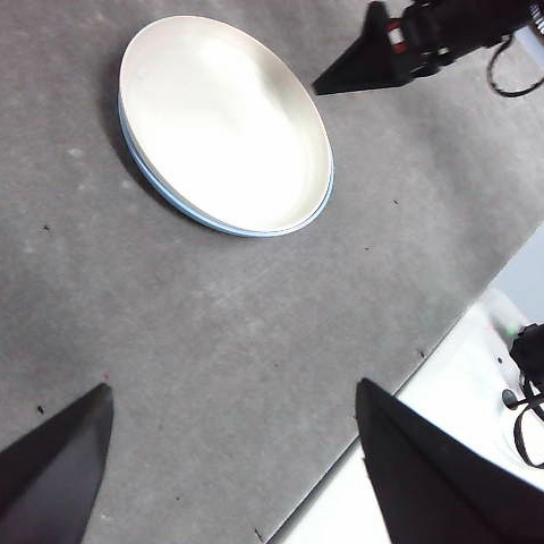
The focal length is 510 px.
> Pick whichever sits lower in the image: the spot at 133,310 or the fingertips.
the fingertips
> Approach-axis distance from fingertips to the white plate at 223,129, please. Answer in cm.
roughly 37.2 cm
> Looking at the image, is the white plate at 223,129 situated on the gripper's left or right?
left
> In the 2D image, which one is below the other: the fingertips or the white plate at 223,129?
the fingertips
